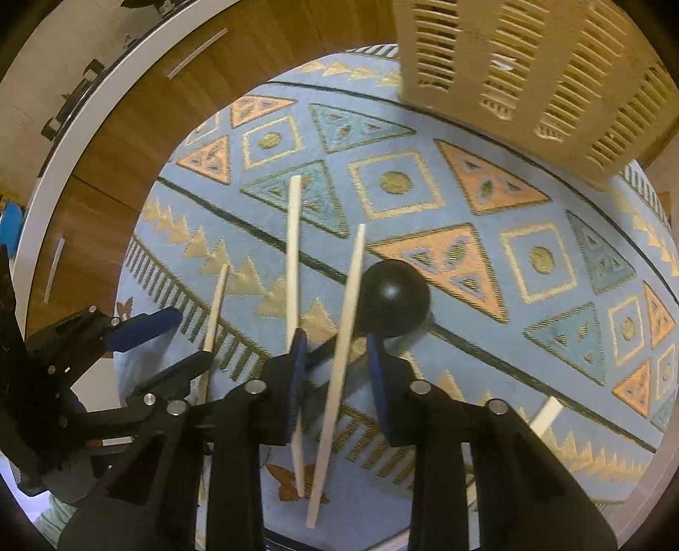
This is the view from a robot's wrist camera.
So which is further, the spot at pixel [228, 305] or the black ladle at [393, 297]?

I think the spot at pixel [228, 305].

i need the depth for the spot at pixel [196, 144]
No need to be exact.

Looks like 20 cm.

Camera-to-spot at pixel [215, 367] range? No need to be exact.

Depth: 15 cm.

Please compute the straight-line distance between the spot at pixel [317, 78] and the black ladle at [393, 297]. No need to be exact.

Roughly 20 cm.

